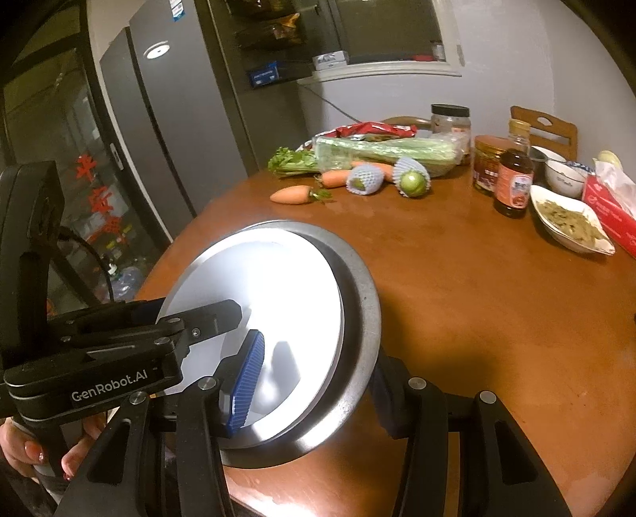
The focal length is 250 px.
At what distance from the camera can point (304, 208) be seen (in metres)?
0.41

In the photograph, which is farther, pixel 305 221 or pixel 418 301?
pixel 305 221

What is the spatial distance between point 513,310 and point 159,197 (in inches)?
66.22

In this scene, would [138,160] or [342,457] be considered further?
[138,160]

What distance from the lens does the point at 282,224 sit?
15.8 centimetres

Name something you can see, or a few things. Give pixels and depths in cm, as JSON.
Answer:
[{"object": "white plate", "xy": [254, 302], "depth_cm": 14.9}, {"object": "grey refrigerator", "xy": [171, 131], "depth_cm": 88.0}]

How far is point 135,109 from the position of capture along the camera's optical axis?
32.55 inches

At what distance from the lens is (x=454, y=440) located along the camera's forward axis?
127 mm

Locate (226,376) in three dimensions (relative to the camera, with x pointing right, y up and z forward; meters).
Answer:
(-0.033, -0.039, 0.082)

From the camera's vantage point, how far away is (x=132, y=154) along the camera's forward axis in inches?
42.54

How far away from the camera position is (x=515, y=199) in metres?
0.26

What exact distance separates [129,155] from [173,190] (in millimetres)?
478

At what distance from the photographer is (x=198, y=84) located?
2.206 ft

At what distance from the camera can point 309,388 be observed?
8.1 centimetres

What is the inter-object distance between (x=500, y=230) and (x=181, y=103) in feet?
3.83

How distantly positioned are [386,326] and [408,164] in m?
0.27

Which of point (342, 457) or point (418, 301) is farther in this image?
point (418, 301)

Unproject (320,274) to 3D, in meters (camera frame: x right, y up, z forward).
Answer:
(0.003, -0.001, 0.107)
